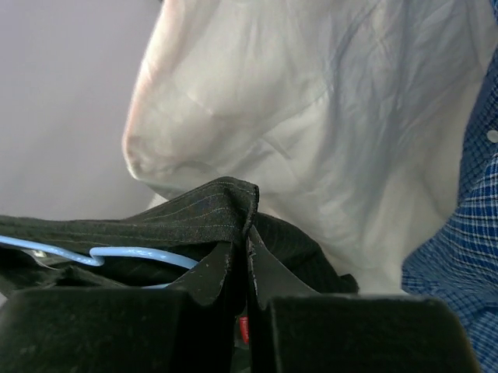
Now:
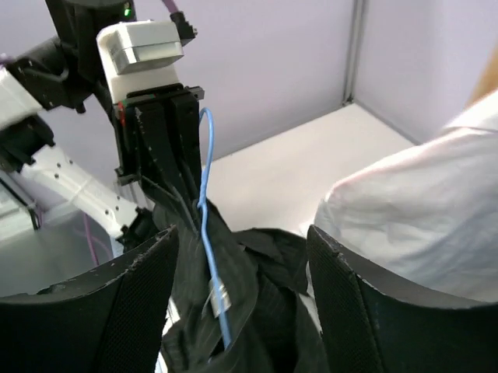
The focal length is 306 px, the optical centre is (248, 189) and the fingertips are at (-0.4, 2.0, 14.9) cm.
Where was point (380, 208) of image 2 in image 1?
[223, 130]
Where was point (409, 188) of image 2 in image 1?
[214, 76]
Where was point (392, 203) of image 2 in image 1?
[220, 112]
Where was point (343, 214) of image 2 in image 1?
[199, 177]
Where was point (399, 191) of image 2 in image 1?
[208, 90]
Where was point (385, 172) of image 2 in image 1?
[157, 80]
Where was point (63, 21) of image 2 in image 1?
out of view
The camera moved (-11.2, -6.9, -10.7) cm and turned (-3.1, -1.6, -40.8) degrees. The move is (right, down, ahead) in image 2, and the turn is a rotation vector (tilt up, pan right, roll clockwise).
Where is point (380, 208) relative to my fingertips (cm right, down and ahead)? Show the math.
In image 1: (223, 130)
Lens distortion: small
With the camera's turn undone = (223, 130) rotated by (3.1, 1.6, 40.8) degrees = (281, 115)
Parallax in x = 281 - 380 = -99 px
Pixels from centre = 281 - 248 = 33 px
Depth = (focal length * move right - pixels from centre * move ahead) / parallax = (306 * (-11.2) - 33 * (-10.7)) / (-99) = (-3427.2 - (-353.1)) / (-99) = -3074.1 / (-99) = 31.1 cm
Right of the camera = (x - centre x) * depth / focal length = (380 - 248) * 31.1 / 306 = 13.4 cm
Down from the camera = (y - centre y) * depth / focal length = (208 - 189) * 31.1 / 306 = 1.9 cm
From the fingertips = (right, down, depth) - fingertips = (13.4, 1.9, 31.1) - (-0.4, 2.0, 14.9) = (13.8, -0.1, 16.2) cm
Between the fingers? no
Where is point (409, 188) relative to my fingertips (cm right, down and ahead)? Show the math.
In image 1: (214, 76)
Lens distortion: small
With the camera's turn undone = (214, 76) rotated by (3.1, 1.6, 40.8) degrees = (311, 66)
Parallax in y = 66 - 188 = -122 px
Pixels from centre = 66 - 189 = -123 px
Depth = (focal length * move down - pixels from centre * move ahead) / parallax = (306 * (-6.9) - (-123) * (-10.7)) / (-122) = (-2111.4 - 1316.1) / (-122) = -3427.5 / (-122) = 28.1 cm
Right of the camera = (x - centre x) * depth / focal length = (409 - 248) * 28.1 / 306 = 14.8 cm
Down from the camera = (y - centre y) * depth / focal length = (188 - 189) * 28.1 / 306 = -0.1 cm
From the fingertips = (right, down, depth) - fingertips = (14.8, -0.1, 28.1) - (-0.4, 2.0, 14.9) = (15.2, -2.1, 13.2) cm
Between the fingers? no
